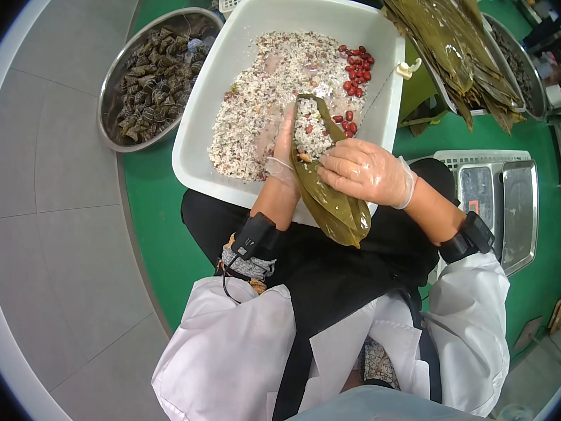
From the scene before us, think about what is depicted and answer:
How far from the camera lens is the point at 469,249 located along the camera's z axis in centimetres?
22.8

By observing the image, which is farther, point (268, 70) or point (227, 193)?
point (268, 70)

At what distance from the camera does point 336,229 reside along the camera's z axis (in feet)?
0.931

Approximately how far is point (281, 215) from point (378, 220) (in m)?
0.227

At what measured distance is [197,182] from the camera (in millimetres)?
381

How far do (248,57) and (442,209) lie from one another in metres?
0.562

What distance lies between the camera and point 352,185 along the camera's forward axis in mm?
254

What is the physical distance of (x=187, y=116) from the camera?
37.6cm

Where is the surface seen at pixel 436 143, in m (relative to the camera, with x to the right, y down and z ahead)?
(0.697, -0.302, 0.749)

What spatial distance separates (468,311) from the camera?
149mm

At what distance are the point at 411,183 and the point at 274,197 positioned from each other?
197 mm

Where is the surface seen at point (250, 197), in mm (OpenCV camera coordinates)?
(-53, -22, 374)

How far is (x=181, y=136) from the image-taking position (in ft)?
1.252

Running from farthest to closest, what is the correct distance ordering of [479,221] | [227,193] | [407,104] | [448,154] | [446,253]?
[407,104] → [448,154] → [227,193] → [446,253] → [479,221]

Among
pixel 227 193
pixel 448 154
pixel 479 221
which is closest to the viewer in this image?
pixel 479 221

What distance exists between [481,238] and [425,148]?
72.6cm

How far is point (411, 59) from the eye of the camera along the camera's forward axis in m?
0.301

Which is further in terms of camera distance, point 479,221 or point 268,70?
point 268,70

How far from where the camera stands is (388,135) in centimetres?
33.3

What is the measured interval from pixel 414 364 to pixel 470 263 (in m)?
0.194

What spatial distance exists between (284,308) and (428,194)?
25.3 centimetres

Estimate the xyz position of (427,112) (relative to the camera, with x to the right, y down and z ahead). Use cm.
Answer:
(65.2, -43.8, 72.4)

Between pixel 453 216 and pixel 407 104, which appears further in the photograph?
pixel 407 104
